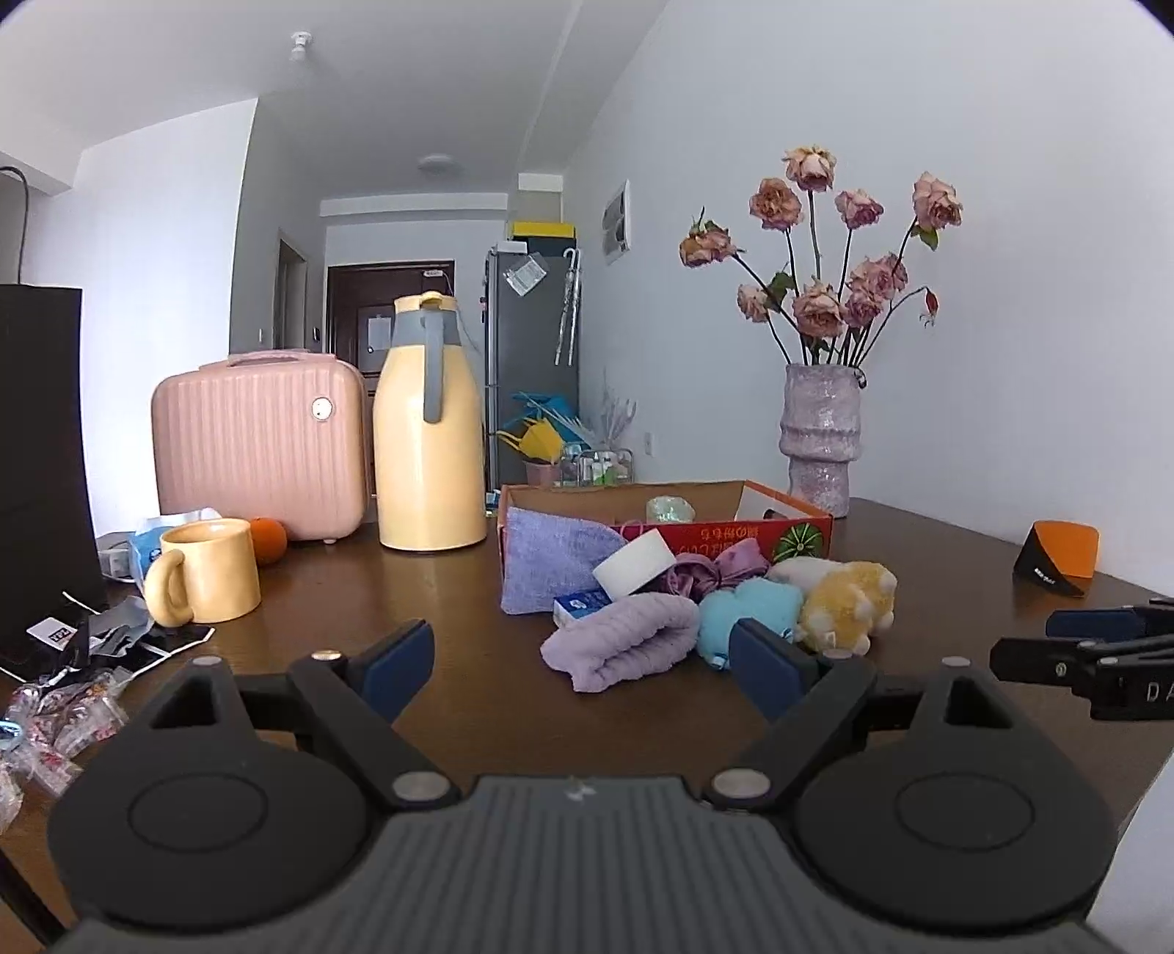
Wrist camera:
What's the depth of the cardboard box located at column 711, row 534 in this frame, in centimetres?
49.8 centimetres
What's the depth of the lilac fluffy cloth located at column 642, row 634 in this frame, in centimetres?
35.2 centimetres
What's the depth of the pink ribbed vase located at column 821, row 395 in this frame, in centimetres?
77.3 centimetres
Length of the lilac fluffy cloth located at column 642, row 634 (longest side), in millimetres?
111 millimetres
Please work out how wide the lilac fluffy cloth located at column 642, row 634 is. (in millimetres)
53 millimetres
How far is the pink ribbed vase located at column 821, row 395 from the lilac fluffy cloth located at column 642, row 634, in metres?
0.581 metres
